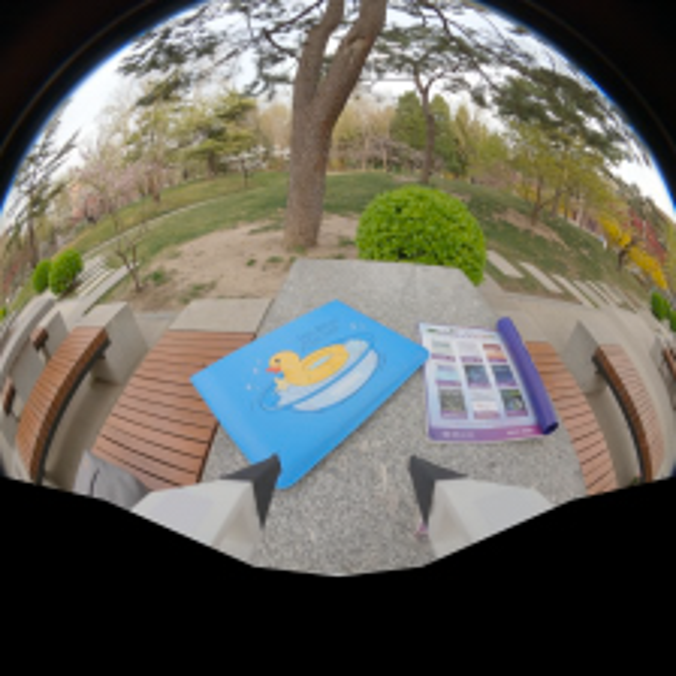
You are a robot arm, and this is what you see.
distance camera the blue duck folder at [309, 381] Its depth is about 37.7 centimeters.
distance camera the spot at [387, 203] Its depth is about 163.2 centimeters.
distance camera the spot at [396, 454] Its depth is about 31.5 centimeters.
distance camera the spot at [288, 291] Its depth is about 67.8 centimeters.
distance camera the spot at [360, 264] Its depth is about 83.4 centimeters.
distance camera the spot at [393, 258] Its depth is about 165.9 centimeters.
